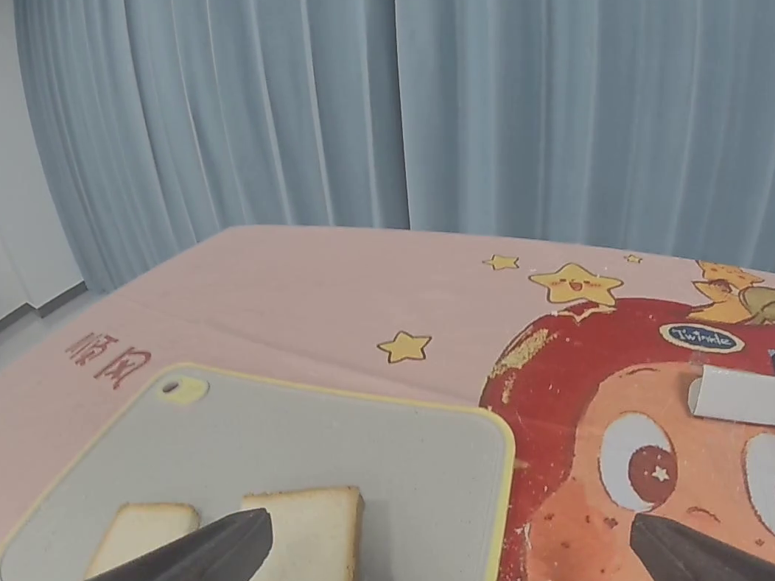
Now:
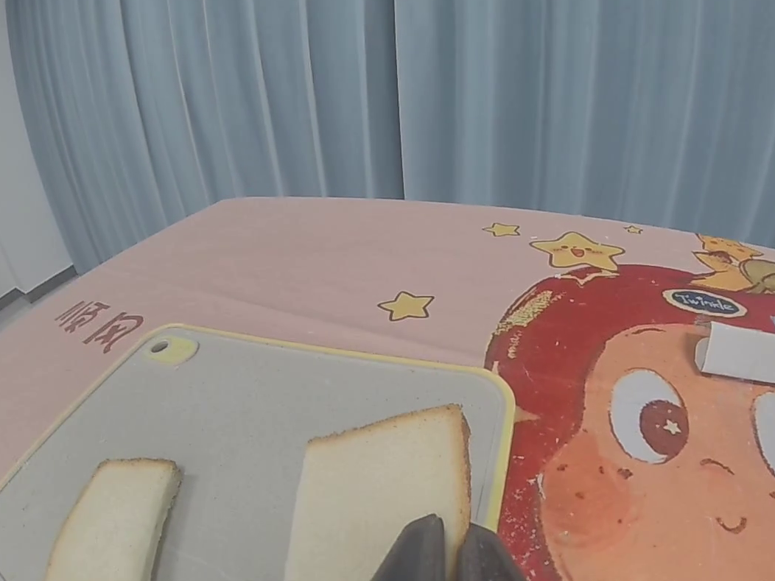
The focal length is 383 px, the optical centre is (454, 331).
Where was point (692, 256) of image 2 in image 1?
[691, 286]
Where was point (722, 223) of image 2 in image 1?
[725, 244]
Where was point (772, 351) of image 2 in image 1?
[765, 392]
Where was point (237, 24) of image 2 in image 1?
[243, 48]
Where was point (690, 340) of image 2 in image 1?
[684, 380]
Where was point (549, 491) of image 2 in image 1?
[535, 540]
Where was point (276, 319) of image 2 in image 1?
[279, 360]
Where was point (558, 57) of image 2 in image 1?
[559, 78]
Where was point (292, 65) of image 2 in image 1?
[298, 89]
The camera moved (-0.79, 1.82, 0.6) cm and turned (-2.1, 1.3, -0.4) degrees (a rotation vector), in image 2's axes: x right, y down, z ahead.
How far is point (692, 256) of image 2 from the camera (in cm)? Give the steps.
Same point in image 1: (691, 286)
Lens distortion: too large to triangulate
Depth: about 32.2 cm
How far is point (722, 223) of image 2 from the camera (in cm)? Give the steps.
Same point in image 1: (725, 244)
Lens distortion: too large to triangulate
Depth: about 72.7 cm
